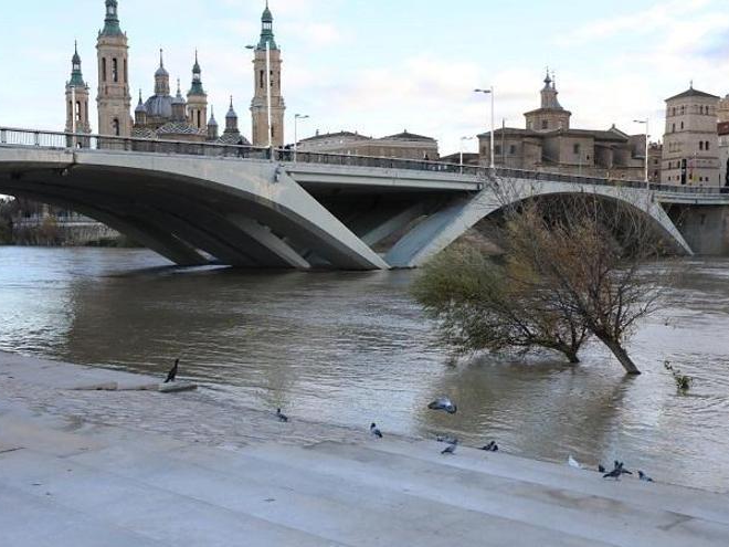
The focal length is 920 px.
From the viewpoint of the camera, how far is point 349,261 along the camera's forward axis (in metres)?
47.5

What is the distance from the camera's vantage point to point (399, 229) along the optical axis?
193ft

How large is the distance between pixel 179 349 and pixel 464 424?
8753mm

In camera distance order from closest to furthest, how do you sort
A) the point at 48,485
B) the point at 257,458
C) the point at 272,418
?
the point at 48,485
the point at 257,458
the point at 272,418

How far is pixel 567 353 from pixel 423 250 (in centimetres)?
3478

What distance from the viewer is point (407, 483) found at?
6101 millimetres

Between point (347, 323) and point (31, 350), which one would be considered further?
point (347, 323)

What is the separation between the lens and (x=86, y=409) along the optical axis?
29.1 feet

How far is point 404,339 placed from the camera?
19.8 metres

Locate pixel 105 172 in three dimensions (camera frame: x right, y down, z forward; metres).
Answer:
(-10.53, -4.09, 37.57)

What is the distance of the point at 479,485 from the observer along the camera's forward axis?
6.08m

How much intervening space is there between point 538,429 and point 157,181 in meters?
31.6

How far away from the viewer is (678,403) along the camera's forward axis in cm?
1262

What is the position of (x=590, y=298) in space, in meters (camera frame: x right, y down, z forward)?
(3.77, 0.42, 15.40)

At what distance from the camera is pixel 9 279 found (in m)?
45.9

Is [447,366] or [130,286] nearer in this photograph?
[447,366]

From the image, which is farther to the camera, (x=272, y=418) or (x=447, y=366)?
(x=447, y=366)

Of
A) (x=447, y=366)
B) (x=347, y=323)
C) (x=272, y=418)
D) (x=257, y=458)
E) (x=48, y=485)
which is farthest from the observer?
(x=347, y=323)

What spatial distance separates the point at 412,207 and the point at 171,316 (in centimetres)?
3303

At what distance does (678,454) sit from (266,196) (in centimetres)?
3289

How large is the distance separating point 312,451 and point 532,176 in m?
52.2

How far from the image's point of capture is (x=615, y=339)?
1544 centimetres

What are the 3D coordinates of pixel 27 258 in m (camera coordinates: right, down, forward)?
(-27.92, -1.28, 76.47)
